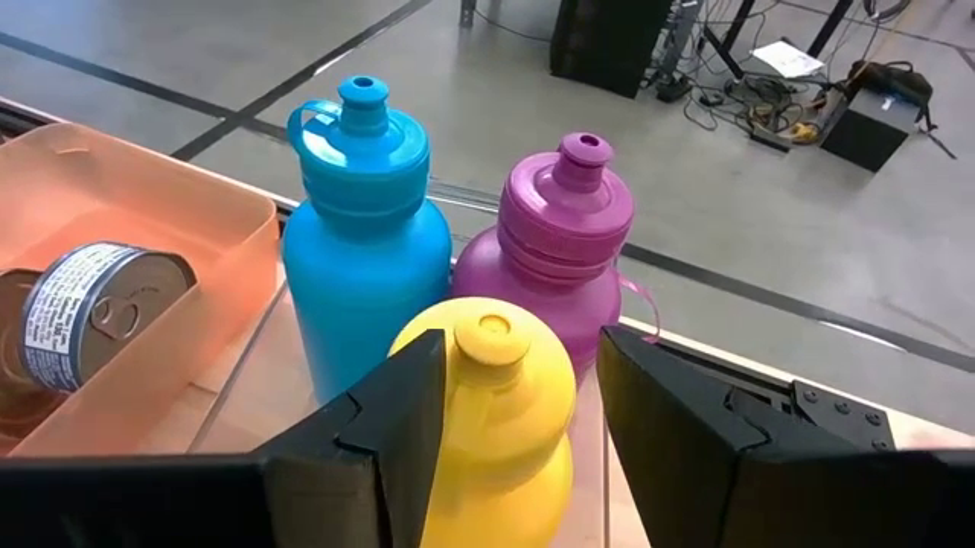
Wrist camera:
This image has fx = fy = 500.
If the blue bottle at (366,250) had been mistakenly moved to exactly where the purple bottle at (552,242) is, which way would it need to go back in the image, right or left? Left.
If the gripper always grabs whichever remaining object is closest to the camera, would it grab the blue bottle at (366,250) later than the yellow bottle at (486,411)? Yes.
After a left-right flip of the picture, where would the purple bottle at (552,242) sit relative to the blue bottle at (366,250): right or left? Left.
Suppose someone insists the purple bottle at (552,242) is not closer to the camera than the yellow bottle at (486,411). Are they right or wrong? Right.
